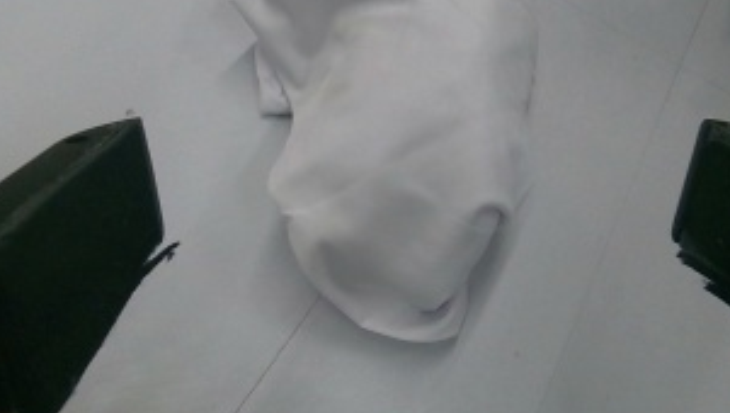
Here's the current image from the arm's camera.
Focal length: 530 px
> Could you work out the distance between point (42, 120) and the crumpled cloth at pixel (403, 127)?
Around 6.2 inches.
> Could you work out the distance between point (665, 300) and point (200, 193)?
Around 8.0 inches.
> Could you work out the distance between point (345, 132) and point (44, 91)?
Around 5.7 inches.
